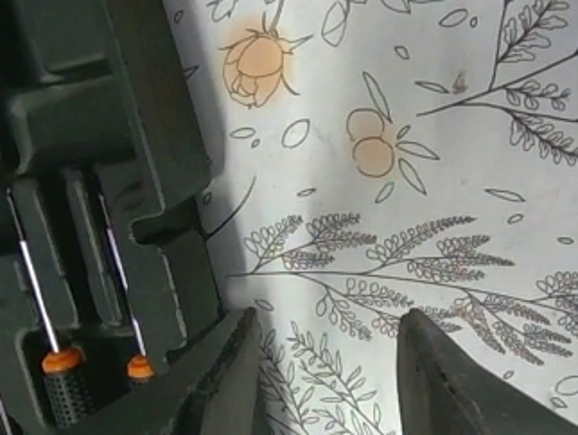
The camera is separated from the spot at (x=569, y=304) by 16.4 centimeters.
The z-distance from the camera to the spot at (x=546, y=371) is 17.1 centimeters.
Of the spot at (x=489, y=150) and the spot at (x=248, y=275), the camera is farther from the spot at (x=248, y=275).
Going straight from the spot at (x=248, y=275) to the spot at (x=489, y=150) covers 7.6 centimeters.
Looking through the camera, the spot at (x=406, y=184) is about 17.3 centimeters away.
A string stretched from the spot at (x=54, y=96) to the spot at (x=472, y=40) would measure 10.6 centimeters.
